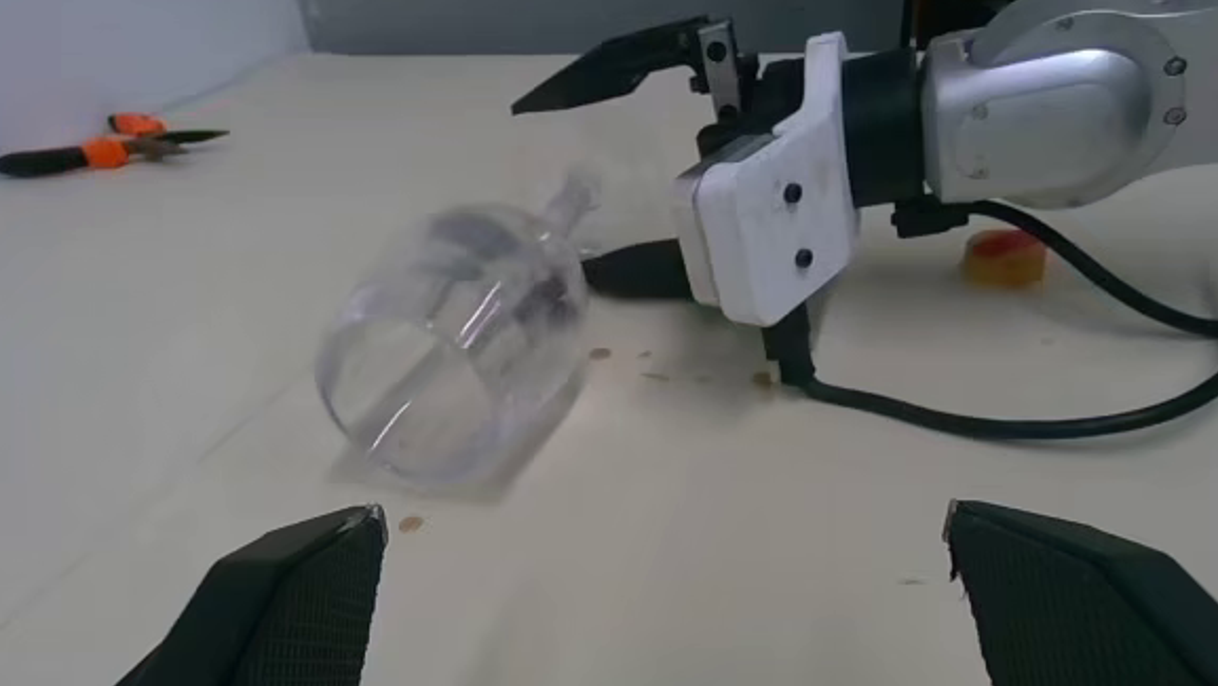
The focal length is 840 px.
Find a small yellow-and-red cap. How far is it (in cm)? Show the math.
Position in the image: (1007, 258)
Edge pixels: (966, 253), (1046, 263)
Apparent size = √((1046 - 966)² + (263 - 253)²) = 81 px
Physical size ≈ 3.1 cm
Distance from the camera = focal length · physical size / apparent size = 840 · 3.1 / 81 = 32.1 cm
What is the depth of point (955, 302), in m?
0.324
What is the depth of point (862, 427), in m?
0.271
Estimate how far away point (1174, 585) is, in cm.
7.1
